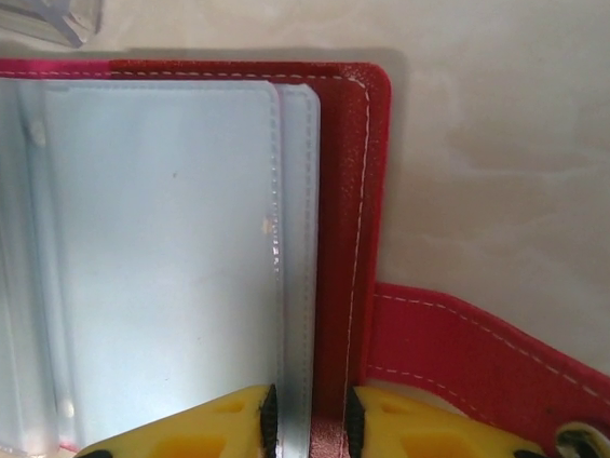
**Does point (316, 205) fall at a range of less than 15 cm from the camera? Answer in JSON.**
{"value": true}

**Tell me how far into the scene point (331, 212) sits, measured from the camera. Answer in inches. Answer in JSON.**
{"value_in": 3.3}

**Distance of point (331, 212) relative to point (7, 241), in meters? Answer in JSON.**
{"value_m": 0.077}

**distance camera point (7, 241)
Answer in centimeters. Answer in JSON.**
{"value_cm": 10.0}

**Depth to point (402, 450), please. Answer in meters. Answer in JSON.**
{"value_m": 0.063}

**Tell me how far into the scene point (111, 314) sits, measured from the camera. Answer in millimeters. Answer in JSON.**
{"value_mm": 98}

